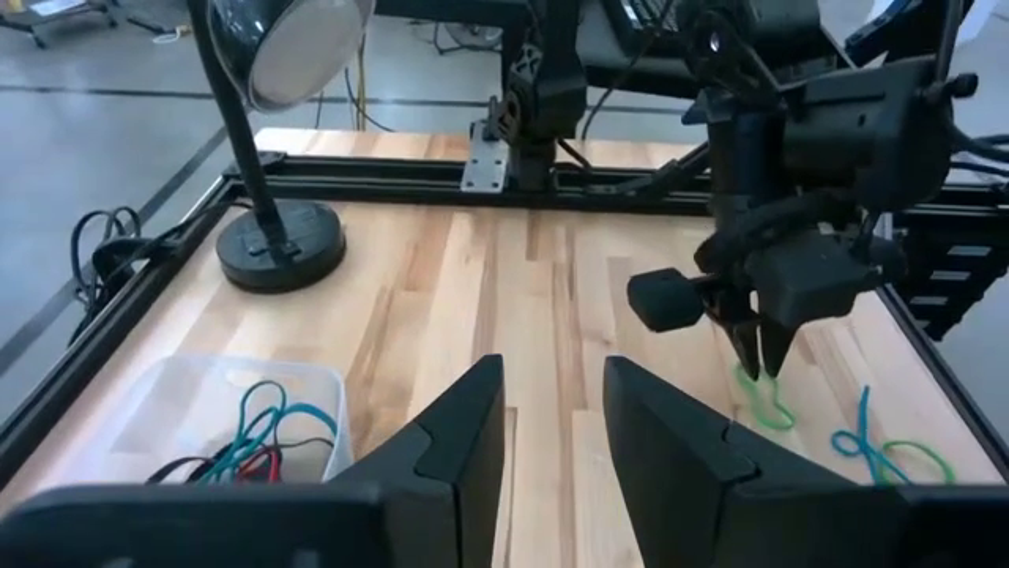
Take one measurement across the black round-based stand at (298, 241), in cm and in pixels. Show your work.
Physical span: about 11.9 cm
Edges: (222, 267), (340, 228)
Span in pixels = sqrt((340 - 222)^2 + (267 - 228)^2) = 124 px
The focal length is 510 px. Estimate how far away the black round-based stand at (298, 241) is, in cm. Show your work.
Distance from the camera = focal length * physical span / span in pixels = 510 * 11.9 / 124 = 48.9 cm
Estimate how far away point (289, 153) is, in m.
0.687
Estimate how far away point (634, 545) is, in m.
0.337
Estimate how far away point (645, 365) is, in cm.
44.7
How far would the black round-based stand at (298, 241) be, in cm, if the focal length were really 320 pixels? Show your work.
Distance from the camera = focal length * physical span / span in pixels = 320 * 11.9 / 124 = 30.7 cm
